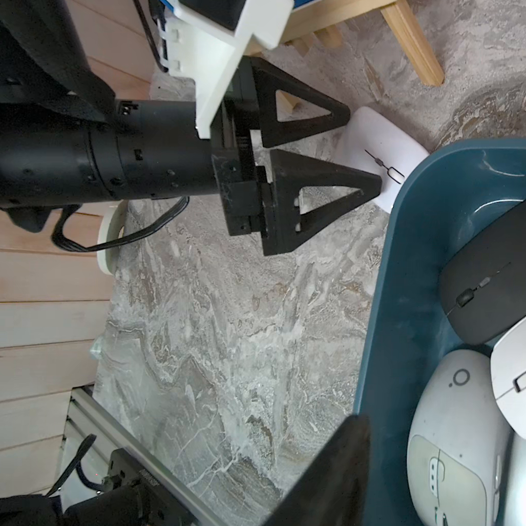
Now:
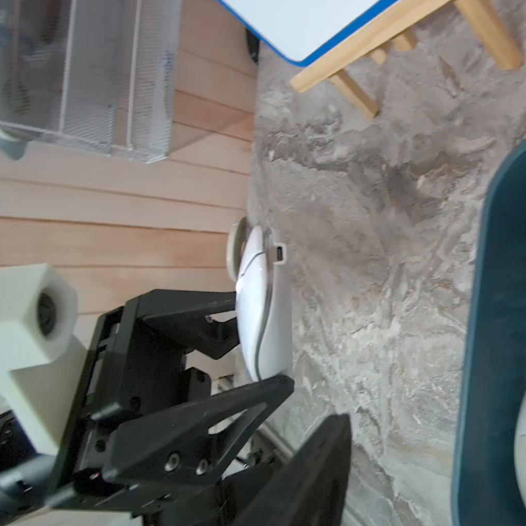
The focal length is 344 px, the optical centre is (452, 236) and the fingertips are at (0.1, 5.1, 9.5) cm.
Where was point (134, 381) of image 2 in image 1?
out of view
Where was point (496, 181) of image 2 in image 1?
[406, 188]
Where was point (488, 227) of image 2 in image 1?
[394, 231]
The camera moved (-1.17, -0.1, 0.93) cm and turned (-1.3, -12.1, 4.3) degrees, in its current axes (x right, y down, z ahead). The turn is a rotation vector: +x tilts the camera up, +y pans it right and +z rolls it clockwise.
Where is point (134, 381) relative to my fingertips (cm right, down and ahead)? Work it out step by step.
Same point in image 1: out of view, so can't triangulate
Depth by eye ≈ 18.5 cm
Right of the camera ≈ -17.1 cm
Down from the camera ≈ 7.3 cm
Offset = (right, down, depth) - fingertips = (-17.1, 7.3, 18.5) - (0.1, 5.1, 9.5) = (-17.2, 2.2, 9.0) cm
Between the fingers? no
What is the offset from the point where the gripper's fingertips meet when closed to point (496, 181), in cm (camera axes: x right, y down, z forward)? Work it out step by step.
Same point in image 1: (406, 188)
Lens distortion: small
Without the rotation = (406, 188) rotated by (1.3, 12.1, -4.3) degrees = (475, 181)
Disparity in x = 475 - 496 = -21 px
Pixels from centre = 475 - 452 = 23 px
Depth = (focal length * move right - pixels from centre * move ahead) / disparity = (344 * (-1.17) - 23 * 0.93) / (-21) = (-402.48 - 21.39) / (-21) = -423.87 / (-21) = 20.2 cm
Right of the camera ≈ 2.5 cm
Down from the camera ≈ -3.0 cm
Offset = (right, down, depth) - fingertips = (2.5, -3.0, 20.2) - (0.1, 5.1, 9.5) = (2.4, -8.1, 10.7) cm
Between the fingers? no
